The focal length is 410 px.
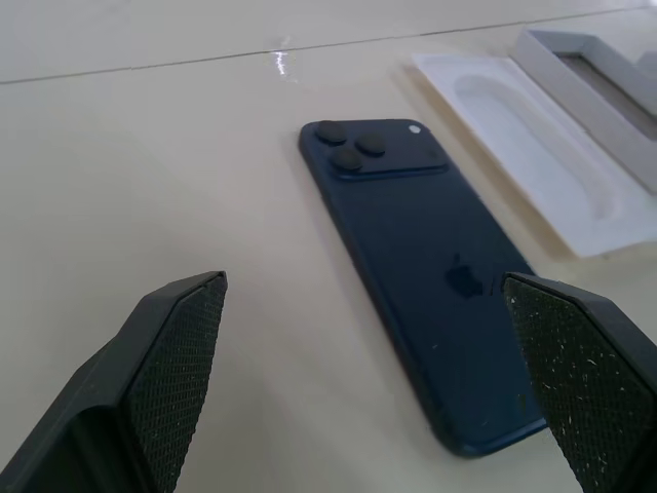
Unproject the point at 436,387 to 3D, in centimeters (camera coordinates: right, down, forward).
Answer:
(3.8, 4.9, 14.1)

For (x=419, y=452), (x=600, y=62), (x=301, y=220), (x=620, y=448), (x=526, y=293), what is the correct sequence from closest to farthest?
(x=620, y=448) → (x=526, y=293) → (x=419, y=452) → (x=301, y=220) → (x=600, y=62)

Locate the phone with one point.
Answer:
(422, 268)

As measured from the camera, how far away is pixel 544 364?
0.274ft

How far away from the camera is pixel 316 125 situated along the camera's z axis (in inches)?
8.51

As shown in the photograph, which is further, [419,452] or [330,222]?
[330,222]

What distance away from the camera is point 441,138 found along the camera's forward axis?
0.832ft

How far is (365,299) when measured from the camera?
166 mm

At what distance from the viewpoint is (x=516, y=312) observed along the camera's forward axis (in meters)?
0.10

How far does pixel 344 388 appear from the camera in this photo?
140mm

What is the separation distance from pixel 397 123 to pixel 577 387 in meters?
0.19

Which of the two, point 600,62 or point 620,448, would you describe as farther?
point 600,62

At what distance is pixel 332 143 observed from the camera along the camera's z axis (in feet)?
0.68

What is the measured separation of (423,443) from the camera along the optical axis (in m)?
0.14

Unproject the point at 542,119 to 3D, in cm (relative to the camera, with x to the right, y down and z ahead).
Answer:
(15.6, -9.4, 29.2)

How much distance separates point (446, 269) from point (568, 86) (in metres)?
0.23

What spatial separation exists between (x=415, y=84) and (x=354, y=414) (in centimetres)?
23.3

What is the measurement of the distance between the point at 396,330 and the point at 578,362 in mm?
84
